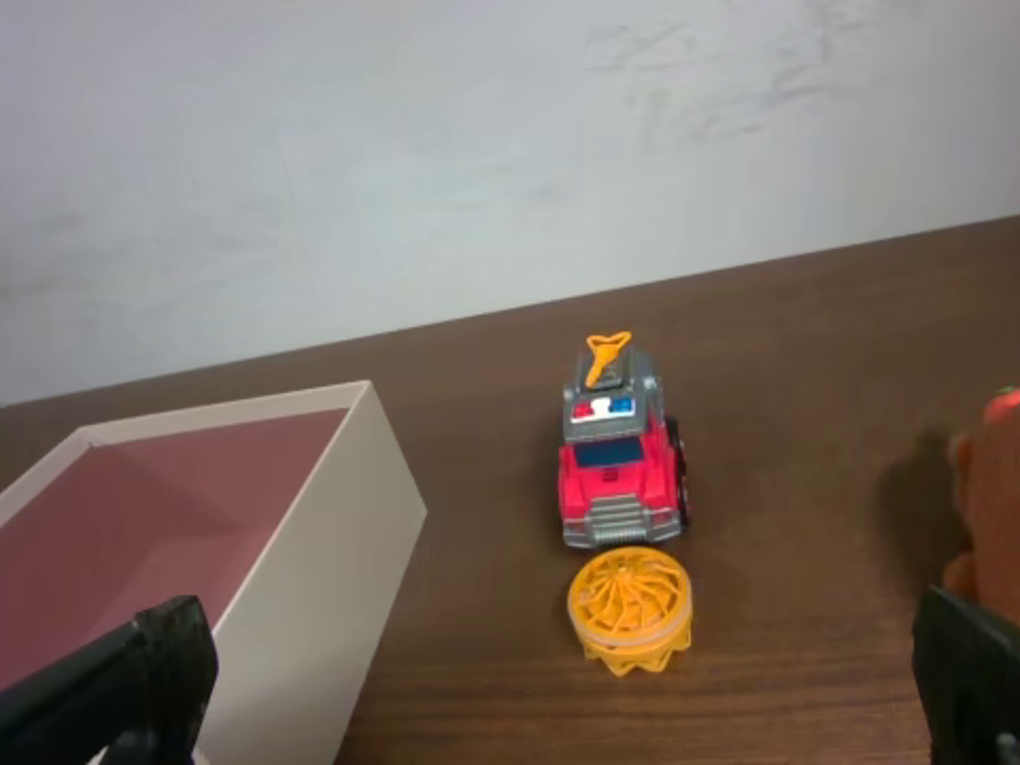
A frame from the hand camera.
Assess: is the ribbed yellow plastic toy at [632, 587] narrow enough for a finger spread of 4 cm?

No.

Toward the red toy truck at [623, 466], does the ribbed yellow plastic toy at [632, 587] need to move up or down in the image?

Up.

